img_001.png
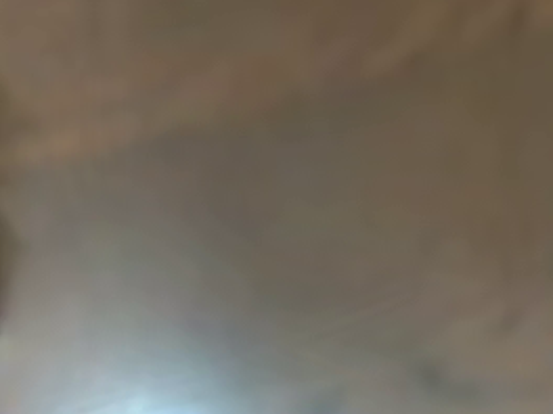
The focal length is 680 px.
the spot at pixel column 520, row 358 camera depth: 42.6 centimetres
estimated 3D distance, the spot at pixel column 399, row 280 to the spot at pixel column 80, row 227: 19.6 centimetres
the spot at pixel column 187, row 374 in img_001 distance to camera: 41.8 centimetres
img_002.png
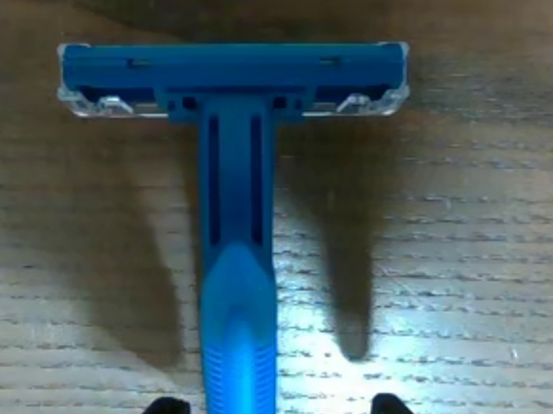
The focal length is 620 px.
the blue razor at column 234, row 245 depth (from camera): 7.5 centimetres
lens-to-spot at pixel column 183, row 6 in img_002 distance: 8.0 centimetres
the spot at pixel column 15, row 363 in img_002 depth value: 10.2 centimetres
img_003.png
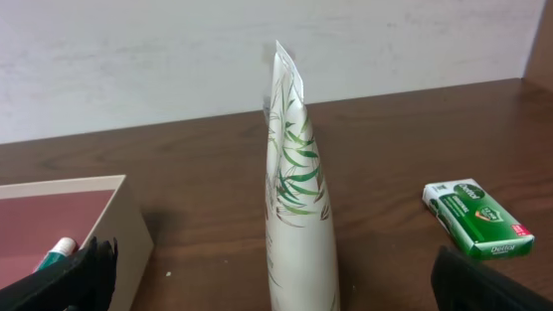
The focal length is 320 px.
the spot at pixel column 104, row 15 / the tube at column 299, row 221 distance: 49.6 centimetres
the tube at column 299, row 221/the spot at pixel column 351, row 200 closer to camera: the tube at column 299, row 221
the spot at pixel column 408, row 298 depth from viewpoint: 26.2 centimetres
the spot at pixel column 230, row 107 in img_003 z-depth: 59.4 centimetres
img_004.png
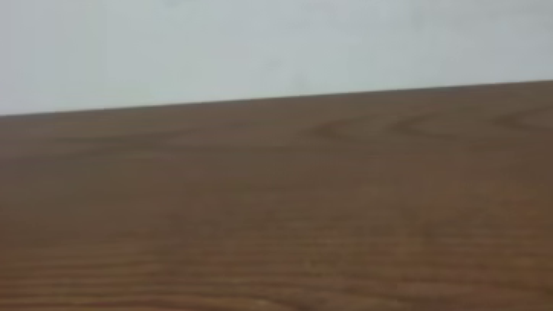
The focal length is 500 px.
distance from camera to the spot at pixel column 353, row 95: 60.3 centimetres
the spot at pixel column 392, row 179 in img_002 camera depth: 9.1 centimetres
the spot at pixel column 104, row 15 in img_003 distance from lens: 49.4 centimetres
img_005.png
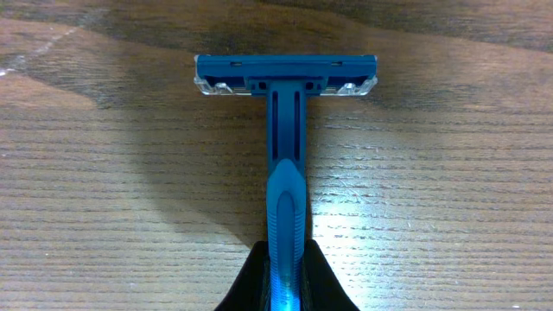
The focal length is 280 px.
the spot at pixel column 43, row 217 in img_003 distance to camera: 30.3 centimetres
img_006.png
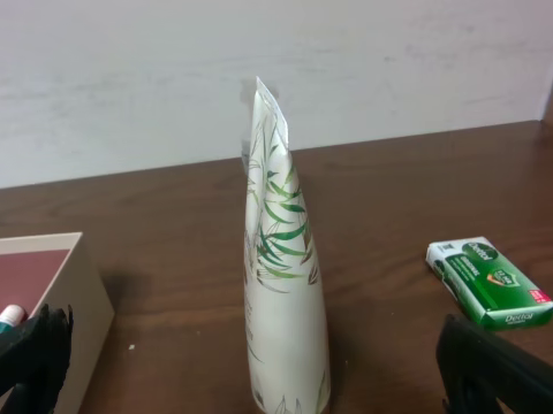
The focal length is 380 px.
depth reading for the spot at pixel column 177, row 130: 56.2 centimetres
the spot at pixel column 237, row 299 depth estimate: 33.8 centimetres
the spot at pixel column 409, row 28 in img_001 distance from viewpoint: 41.6 centimetres
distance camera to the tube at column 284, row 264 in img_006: 16.9 centimetres
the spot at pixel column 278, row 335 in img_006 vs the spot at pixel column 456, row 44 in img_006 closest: the spot at pixel column 278, row 335 in img_006
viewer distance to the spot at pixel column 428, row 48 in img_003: 57.3 centimetres
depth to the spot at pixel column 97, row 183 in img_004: 50.6 centimetres
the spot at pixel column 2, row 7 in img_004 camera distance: 62.7 centimetres
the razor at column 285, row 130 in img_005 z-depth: 7.1 centimetres
